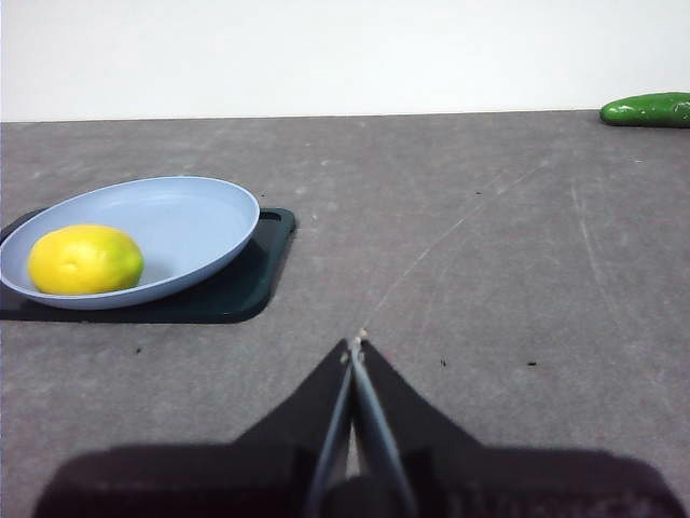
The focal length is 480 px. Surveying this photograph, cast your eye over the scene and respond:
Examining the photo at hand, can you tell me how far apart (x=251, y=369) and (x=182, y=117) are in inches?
23.74

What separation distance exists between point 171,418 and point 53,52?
71.4 centimetres

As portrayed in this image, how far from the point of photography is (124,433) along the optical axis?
265 mm

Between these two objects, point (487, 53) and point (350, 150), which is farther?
point (487, 53)

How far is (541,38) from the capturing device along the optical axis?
0.696 m

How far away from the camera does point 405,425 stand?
3.35 inches

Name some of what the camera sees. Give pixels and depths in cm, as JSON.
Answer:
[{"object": "green cucumber-like vegetable", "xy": [650, 108], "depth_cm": 64.2}, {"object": "plate", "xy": [194, 222], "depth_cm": 44.4}, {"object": "lemon", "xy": [85, 259], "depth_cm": 31.8}]

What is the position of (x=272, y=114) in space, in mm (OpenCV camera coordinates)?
(-129, -227, 774)

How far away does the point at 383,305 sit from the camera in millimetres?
352

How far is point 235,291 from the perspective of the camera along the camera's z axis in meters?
0.362

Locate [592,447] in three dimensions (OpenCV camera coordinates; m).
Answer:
(0.120, 0.096, 0.246)

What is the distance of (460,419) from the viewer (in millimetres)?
264

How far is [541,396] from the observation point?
0.275 meters

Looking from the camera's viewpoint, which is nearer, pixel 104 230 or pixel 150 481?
pixel 150 481

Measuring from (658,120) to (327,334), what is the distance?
1.888 feet

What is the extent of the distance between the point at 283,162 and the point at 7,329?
0.347 metres

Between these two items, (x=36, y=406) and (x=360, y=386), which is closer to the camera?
(x=360, y=386)

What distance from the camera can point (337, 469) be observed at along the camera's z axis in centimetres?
10.0
